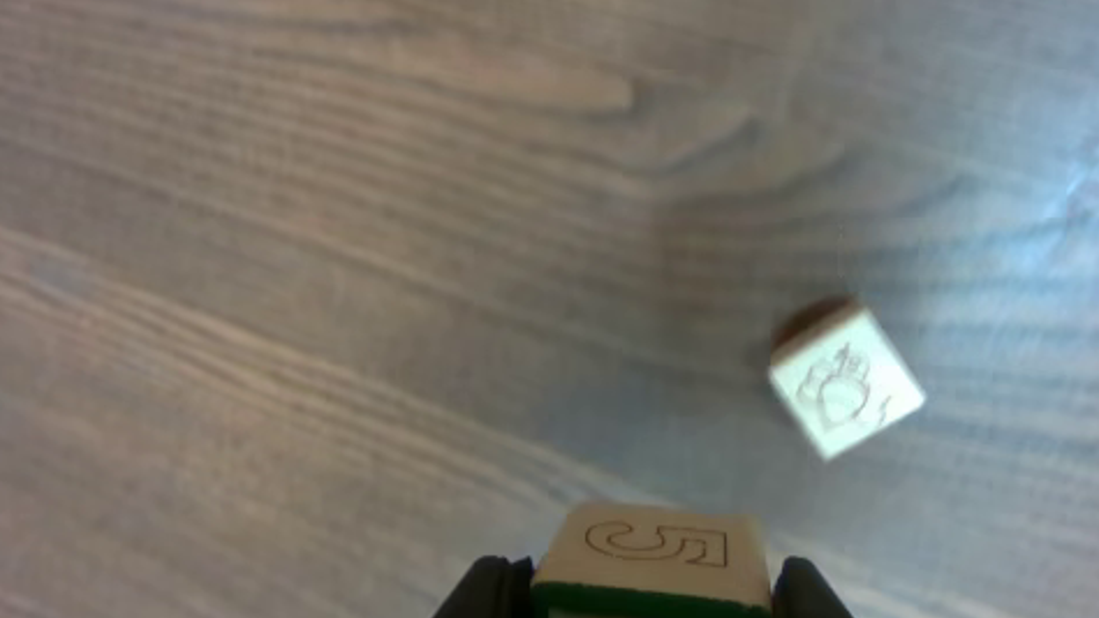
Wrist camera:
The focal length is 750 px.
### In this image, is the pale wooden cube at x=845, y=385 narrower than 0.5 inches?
no

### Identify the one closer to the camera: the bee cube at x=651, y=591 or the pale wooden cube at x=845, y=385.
bee cube

